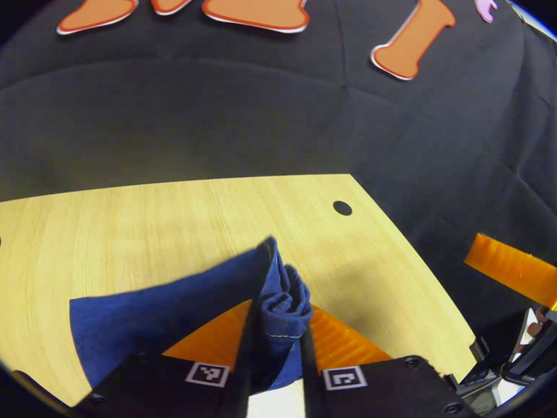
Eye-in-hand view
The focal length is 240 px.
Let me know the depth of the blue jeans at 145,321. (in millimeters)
About 193 mm.
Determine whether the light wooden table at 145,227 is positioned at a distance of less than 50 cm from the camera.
yes
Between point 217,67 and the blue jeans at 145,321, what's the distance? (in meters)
I'd say 0.358 m.
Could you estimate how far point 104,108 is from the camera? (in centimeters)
About 20.9 cm.
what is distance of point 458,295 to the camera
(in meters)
It's about 0.690 m away.
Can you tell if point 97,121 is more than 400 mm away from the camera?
no
